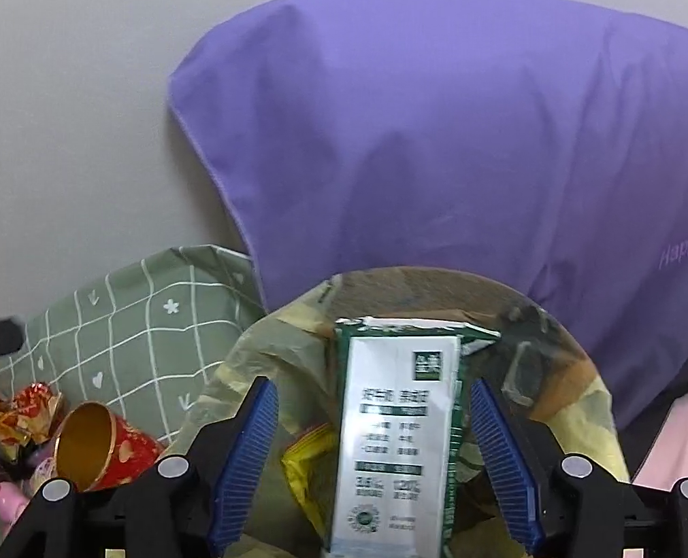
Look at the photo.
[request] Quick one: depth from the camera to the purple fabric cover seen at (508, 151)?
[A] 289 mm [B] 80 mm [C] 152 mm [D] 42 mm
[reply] A
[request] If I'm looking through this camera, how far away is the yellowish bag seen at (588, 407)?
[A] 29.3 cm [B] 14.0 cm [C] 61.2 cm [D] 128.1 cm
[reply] B
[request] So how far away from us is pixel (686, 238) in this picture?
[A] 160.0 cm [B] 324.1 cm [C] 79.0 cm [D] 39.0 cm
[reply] D
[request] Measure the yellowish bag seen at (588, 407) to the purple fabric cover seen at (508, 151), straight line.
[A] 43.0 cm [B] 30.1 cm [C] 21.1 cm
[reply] C
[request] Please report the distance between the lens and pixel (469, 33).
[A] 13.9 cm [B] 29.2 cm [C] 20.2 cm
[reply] B
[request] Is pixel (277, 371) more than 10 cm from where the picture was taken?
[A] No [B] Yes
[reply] B
